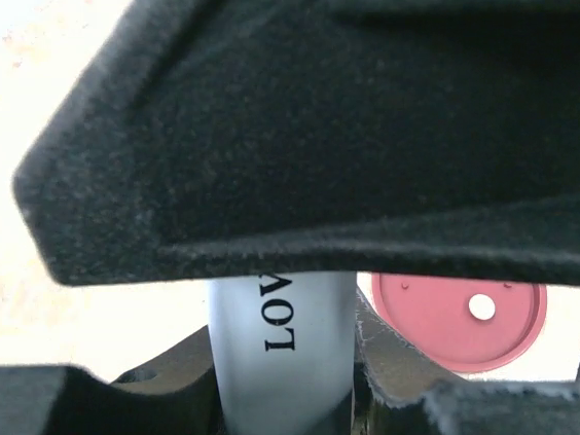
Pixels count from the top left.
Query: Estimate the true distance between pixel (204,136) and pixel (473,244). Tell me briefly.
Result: The Euclidean distance from pixel (204,136) to pixel (473,244) measures 2.6cm.
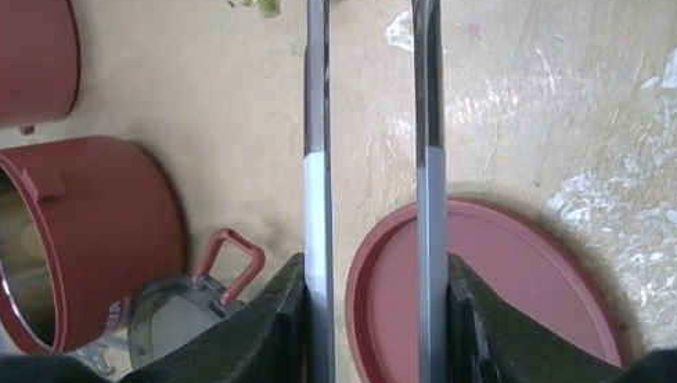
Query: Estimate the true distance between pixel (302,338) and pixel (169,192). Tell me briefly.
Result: The Euclidean distance from pixel (302,338) to pixel (169,192) measures 33.6cm.
